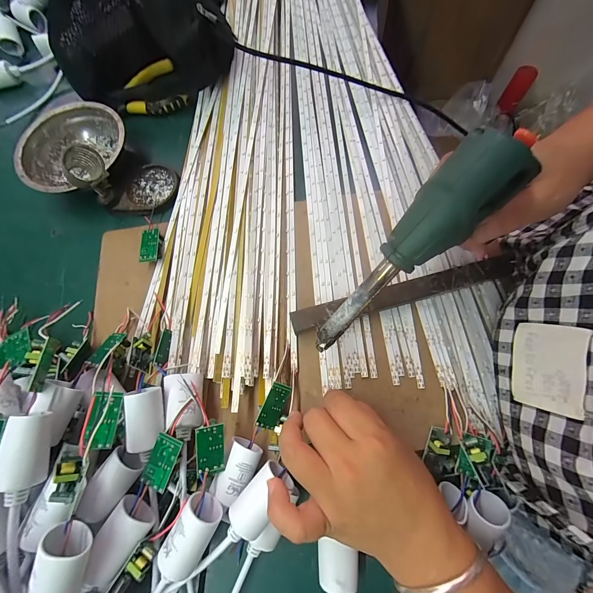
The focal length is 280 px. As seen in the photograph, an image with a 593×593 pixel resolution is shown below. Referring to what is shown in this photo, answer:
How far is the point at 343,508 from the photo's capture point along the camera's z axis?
0.582ft

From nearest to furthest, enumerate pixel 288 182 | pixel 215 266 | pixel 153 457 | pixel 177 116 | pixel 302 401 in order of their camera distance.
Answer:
1. pixel 153 457
2. pixel 302 401
3. pixel 215 266
4. pixel 288 182
5. pixel 177 116

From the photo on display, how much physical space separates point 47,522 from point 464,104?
1.15 metres

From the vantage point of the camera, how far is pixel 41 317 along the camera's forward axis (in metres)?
0.30

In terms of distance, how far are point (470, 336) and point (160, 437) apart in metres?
0.28

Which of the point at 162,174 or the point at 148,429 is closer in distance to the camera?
the point at 148,429

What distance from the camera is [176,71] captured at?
0.40 m

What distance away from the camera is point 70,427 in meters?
0.24

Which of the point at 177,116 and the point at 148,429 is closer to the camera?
the point at 148,429

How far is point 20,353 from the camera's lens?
0.841ft

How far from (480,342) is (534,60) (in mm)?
980

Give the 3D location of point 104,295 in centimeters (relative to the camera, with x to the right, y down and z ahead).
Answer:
(-20.8, -0.2, 30.8)

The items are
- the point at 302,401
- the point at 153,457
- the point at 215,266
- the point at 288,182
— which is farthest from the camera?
the point at 288,182

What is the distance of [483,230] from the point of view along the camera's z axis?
0.19 metres

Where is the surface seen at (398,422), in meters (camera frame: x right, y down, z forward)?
(0.090, 0.111, 0.251)

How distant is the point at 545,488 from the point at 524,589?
0.824 feet

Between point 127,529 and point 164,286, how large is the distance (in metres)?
0.20

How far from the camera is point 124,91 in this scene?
0.36 m

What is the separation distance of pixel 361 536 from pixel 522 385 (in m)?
0.15

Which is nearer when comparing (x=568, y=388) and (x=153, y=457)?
(x=568, y=388)

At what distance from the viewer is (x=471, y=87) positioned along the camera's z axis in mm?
799

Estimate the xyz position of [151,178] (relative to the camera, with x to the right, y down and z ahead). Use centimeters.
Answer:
(-17.9, -14.6, 35.0)

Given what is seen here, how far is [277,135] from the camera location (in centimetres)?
35.3
